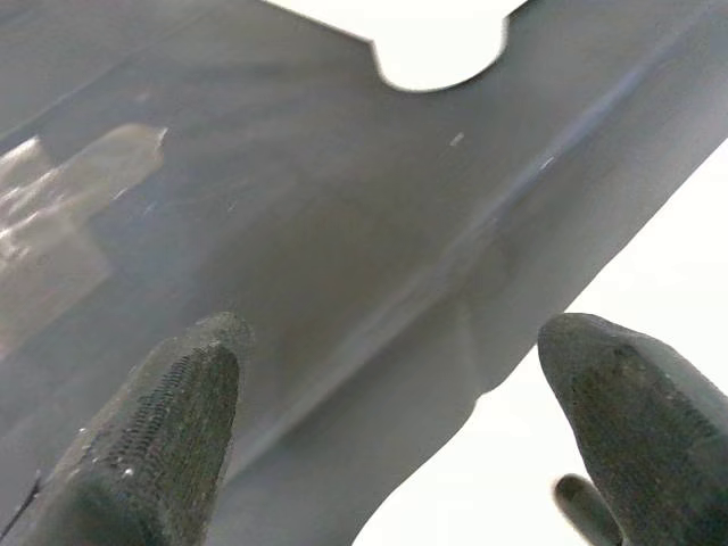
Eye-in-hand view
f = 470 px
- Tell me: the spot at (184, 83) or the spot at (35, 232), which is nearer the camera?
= spot at (35, 232)
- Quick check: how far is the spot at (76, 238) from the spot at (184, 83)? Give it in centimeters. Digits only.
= 11.0
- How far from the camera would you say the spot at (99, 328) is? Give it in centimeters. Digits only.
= 18.5
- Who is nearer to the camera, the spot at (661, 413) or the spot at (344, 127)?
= spot at (661, 413)
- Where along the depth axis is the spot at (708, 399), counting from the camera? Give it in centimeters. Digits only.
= 6.4
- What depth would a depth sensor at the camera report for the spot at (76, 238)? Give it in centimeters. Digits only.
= 21.9
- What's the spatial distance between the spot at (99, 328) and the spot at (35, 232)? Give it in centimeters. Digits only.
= 8.2
